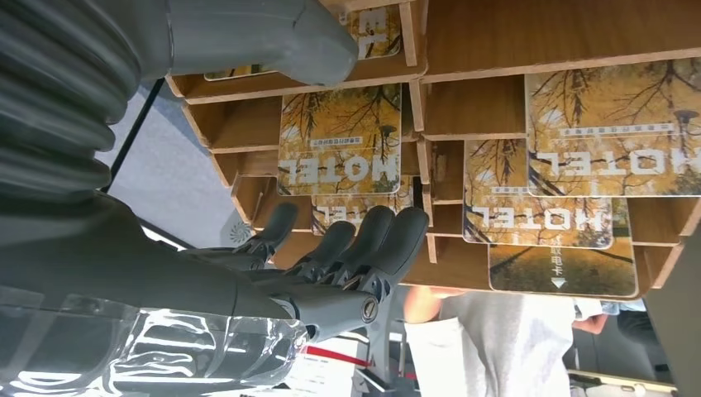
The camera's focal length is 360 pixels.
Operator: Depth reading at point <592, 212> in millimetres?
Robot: ~140 millimetres
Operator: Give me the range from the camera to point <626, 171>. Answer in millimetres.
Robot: ~119 millimetres
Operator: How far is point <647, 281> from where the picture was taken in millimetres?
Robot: ~165 millimetres
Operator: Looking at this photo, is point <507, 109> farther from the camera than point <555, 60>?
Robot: yes
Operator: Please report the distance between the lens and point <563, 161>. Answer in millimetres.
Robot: ~125 millimetres
